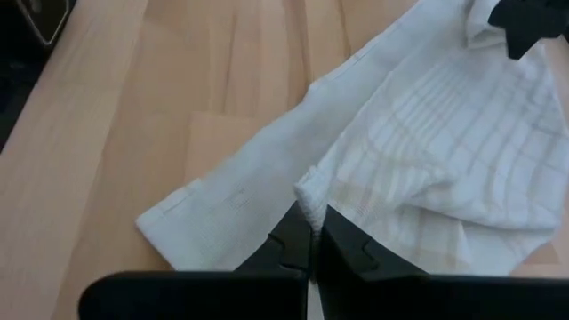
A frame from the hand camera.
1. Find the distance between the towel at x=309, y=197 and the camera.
About 9.3 cm from the camera.
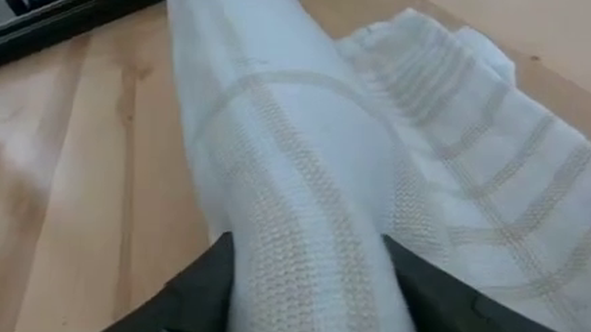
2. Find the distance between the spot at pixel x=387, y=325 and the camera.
About 7.5 cm from the camera.
